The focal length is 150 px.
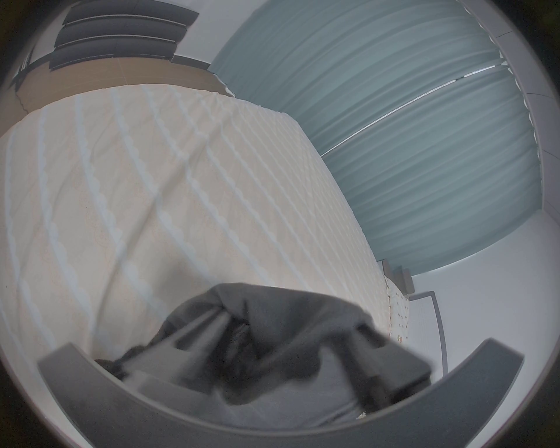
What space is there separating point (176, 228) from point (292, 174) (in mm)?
427

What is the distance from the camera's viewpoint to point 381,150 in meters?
1.012

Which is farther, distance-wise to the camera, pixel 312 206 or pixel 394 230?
pixel 394 230

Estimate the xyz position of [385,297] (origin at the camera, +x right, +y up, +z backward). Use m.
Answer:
(0.831, -0.578, -0.961)

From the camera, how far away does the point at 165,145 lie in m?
0.203

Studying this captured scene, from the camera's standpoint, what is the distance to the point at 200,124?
0.911ft

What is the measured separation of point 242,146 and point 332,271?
455 mm

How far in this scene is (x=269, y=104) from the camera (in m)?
1.195

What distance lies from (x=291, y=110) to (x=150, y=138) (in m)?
1.337

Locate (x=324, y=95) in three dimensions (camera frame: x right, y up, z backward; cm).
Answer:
(37.2, 105.2, -98.0)

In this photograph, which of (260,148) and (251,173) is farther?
(260,148)

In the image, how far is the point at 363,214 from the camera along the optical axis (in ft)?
4.404

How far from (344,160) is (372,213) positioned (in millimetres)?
564

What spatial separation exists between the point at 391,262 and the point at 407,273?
0.239m

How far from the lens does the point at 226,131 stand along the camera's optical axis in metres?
0.336

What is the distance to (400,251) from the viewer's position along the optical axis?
135.4 centimetres

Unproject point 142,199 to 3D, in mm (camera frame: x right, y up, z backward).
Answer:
(-179, 32, -156)

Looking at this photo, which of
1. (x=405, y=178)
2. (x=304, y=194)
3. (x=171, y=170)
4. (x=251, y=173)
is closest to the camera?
(x=171, y=170)

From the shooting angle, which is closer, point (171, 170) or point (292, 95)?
point (171, 170)

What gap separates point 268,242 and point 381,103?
1361 millimetres

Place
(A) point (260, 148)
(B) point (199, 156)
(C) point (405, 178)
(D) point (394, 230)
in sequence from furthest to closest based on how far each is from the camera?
1. (D) point (394, 230)
2. (C) point (405, 178)
3. (A) point (260, 148)
4. (B) point (199, 156)

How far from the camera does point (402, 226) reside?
1218 mm

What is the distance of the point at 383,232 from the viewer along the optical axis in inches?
52.59
